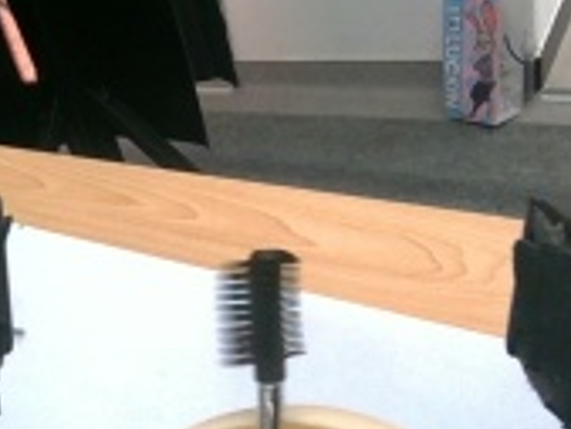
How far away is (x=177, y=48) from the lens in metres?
1.456

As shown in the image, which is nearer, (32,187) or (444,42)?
(32,187)

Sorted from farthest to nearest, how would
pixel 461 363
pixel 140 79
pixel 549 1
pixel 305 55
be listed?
pixel 305 55 > pixel 549 1 > pixel 140 79 > pixel 461 363

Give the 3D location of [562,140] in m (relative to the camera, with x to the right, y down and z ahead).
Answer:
(0.529, -0.144, 1.503)

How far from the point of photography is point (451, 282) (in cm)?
36.0

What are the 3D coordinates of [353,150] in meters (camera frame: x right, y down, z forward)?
(0.137, -0.137, 1.597)

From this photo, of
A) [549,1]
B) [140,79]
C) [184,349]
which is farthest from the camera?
[549,1]

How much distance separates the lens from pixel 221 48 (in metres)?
1.891

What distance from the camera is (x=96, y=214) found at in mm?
467

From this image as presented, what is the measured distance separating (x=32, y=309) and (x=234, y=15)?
158.5 centimetres

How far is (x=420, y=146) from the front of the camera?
1569mm

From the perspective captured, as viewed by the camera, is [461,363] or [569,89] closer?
[461,363]

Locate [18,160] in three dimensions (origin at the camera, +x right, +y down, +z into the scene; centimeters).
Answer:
(-20.8, -4.2, 54.8)

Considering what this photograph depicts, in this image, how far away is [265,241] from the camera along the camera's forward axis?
1.356 ft

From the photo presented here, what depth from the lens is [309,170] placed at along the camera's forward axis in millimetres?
1572

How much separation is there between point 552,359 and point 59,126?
5.001 feet

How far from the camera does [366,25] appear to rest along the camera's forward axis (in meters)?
1.709

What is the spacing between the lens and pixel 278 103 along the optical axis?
1.829 meters

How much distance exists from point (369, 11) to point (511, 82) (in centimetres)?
34.6

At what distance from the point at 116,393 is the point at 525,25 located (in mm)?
1431

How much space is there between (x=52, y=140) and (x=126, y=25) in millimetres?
297

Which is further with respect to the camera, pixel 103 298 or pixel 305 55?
pixel 305 55

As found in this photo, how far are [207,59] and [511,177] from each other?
2.733 feet
